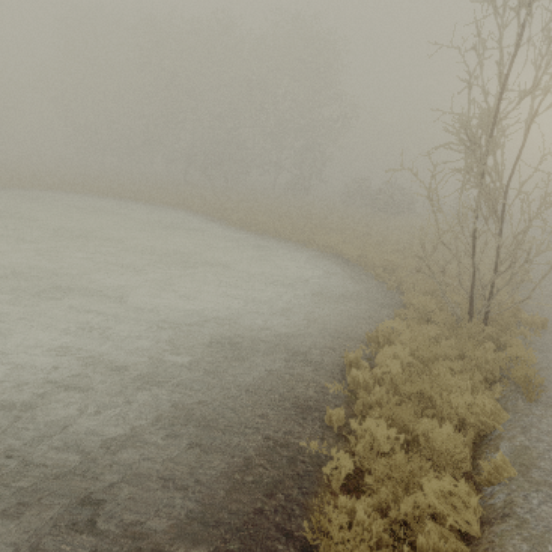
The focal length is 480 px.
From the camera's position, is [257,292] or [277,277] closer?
[257,292]

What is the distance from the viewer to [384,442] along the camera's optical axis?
20.9ft

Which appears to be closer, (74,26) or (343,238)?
(343,238)

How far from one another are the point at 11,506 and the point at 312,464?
10.9 feet

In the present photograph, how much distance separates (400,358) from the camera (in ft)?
29.9

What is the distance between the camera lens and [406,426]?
6985 millimetres

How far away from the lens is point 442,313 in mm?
11444

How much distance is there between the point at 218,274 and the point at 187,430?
29.4 feet

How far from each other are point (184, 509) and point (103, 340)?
16.1ft

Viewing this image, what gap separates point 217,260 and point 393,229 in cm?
1423

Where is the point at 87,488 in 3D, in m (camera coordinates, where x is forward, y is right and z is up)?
(5.88, -2.04, -2.25)

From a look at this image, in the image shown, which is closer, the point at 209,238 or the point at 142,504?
the point at 142,504

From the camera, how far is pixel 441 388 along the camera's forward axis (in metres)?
8.21

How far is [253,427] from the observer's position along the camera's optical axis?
7.28 m

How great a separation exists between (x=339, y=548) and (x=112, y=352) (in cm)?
588

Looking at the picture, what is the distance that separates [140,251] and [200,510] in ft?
43.4

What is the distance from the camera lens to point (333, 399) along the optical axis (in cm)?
828

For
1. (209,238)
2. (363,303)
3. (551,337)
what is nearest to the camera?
(551,337)

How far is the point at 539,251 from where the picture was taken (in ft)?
37.2

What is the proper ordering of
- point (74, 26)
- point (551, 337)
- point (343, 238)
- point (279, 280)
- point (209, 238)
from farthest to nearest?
point (74, 26)
point (343, 238)
point (209, 238)
point (279, 280)
point (551, 337)

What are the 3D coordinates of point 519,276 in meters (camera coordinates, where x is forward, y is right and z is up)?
(17.40, 8.93, 0.06)
